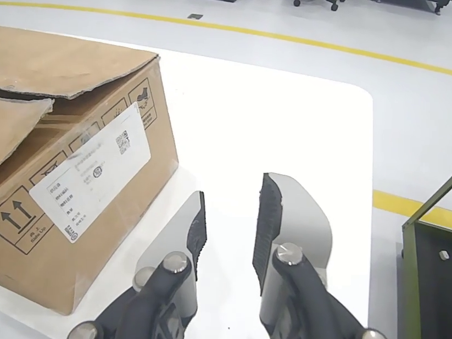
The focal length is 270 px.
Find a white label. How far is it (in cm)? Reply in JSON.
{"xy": [75, 194], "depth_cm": 22.5}
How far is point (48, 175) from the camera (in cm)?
19.4
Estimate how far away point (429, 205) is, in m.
0.81
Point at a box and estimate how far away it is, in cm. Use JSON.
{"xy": [33, 147], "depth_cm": 18.6}
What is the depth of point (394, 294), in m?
0.90
